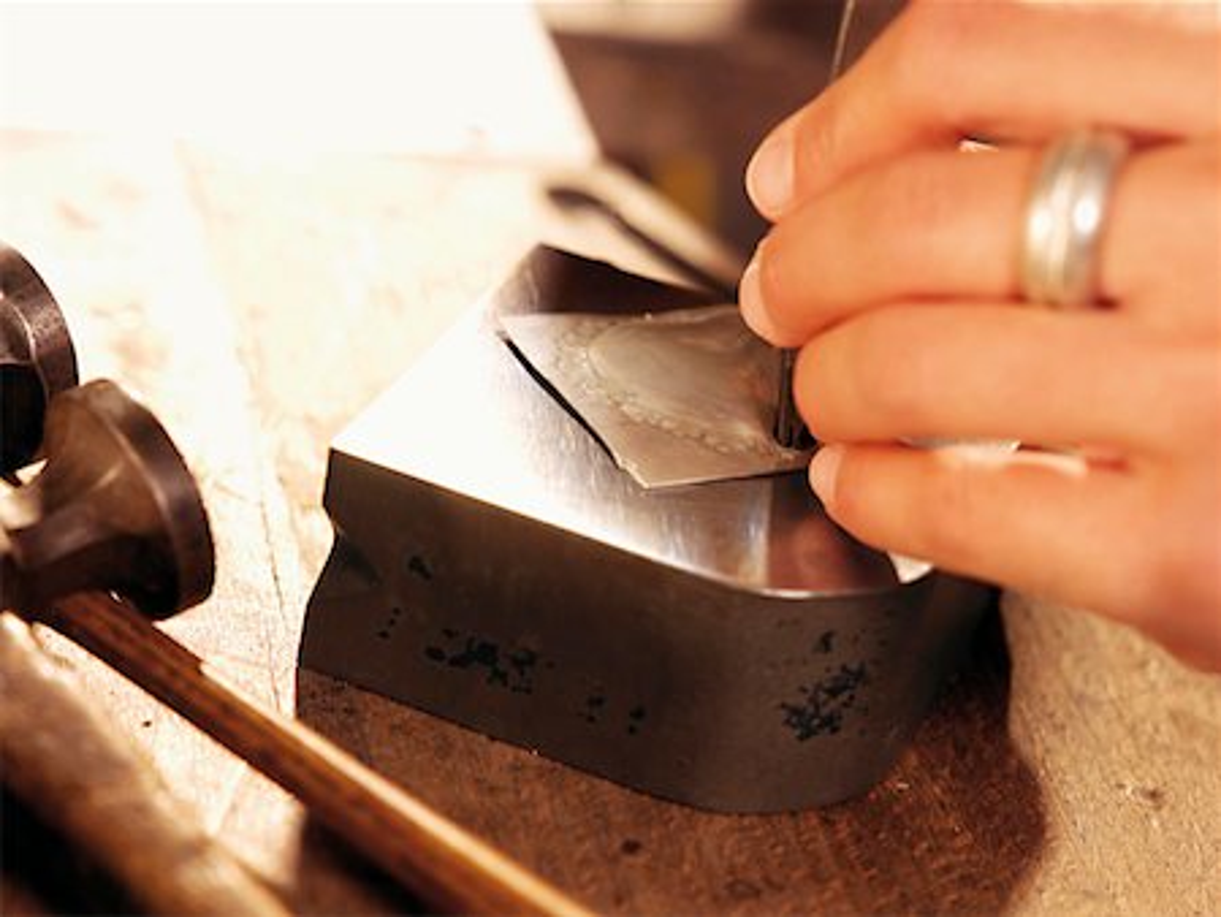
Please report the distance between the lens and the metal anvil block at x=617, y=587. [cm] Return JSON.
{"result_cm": 33.2}
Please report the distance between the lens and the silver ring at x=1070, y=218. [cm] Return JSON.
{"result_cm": 30.9}
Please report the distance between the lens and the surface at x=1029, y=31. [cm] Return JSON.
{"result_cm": 32.0}
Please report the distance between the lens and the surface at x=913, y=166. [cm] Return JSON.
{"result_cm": 32.2}
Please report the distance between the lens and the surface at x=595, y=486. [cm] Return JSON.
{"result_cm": 34.1}
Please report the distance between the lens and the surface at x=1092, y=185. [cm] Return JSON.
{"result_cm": 30.9}
